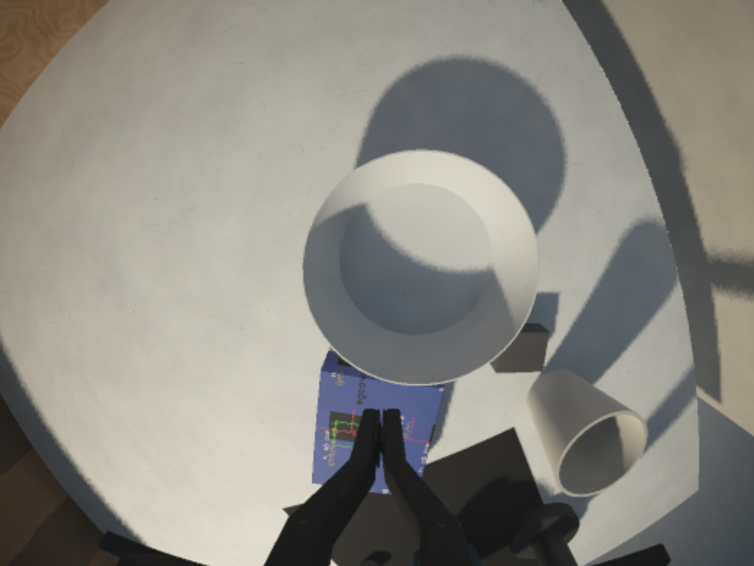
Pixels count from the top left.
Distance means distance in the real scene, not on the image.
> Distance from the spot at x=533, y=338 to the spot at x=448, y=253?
about 97mm
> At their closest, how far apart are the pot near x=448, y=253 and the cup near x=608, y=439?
about 73mm
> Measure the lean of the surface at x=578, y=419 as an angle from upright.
about 7°
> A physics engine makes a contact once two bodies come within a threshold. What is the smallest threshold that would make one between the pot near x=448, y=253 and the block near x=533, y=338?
about 17mm
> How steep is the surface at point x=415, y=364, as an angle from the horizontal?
about 74°
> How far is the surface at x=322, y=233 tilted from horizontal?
about 74°
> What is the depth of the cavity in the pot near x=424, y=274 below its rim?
about 54mm
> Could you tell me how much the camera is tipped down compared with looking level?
about 78°
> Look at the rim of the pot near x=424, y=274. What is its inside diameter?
about 151mm
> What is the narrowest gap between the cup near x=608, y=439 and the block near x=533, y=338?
about 16mm
